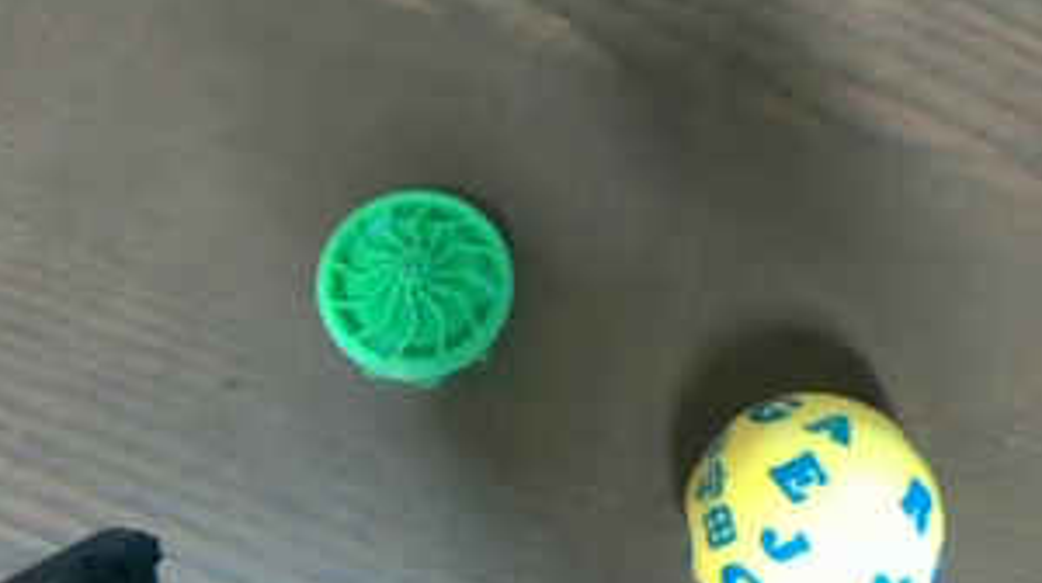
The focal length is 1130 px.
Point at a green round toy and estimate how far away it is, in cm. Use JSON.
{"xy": [415, 265], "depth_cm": 30.4}
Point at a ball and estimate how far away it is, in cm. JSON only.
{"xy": [814, 501], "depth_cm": 26.4}
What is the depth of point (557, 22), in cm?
36.7
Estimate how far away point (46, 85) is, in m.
0.330
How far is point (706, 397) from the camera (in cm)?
33.3
